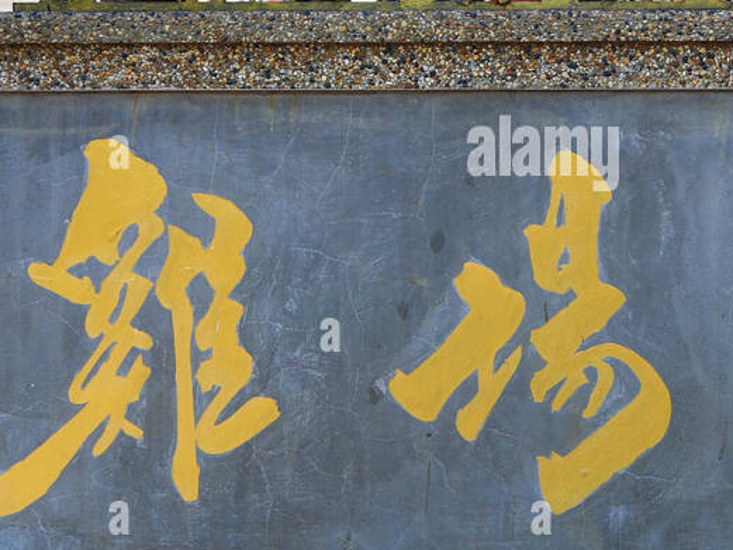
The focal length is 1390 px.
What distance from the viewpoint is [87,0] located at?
382 centimetres

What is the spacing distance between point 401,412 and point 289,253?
0.52m

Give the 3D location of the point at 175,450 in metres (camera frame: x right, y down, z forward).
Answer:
(-0.50, 0.46, 3.82)

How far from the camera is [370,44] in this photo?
368cm

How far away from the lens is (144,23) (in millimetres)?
3716

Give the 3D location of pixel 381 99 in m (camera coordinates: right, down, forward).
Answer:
(0.04, -0.47, 3.71)

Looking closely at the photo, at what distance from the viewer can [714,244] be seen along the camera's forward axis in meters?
3.62

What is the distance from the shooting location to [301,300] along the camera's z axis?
377cm

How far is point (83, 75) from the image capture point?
379 centimetres

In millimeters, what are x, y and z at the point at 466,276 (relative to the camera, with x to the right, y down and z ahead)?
(266, 3, 3704)

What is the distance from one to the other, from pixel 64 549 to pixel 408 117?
1466 mm

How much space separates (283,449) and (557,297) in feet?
2.74

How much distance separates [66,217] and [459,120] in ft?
3.52

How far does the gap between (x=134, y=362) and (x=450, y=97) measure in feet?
3.59

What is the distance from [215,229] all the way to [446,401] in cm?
77

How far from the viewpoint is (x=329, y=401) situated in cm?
378

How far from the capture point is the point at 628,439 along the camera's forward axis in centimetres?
368

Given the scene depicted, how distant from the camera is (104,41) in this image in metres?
3.76
